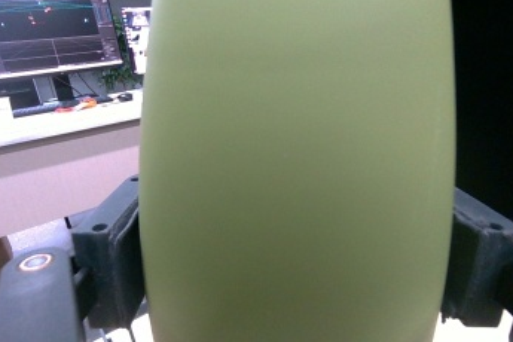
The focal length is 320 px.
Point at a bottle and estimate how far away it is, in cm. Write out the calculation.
Location: (296, 155)
Edge pixels: (140, 163), (454, 163)
Size in pixels = 454 - 140 = 314 px
True size: about 5.9 cm
Distance from the camera = focal length * true size / size in pixels = 320 * 5.9 / 314 = 6.0 cm
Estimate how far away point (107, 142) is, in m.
1.393
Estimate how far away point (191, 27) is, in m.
0.055
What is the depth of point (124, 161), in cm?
146.1
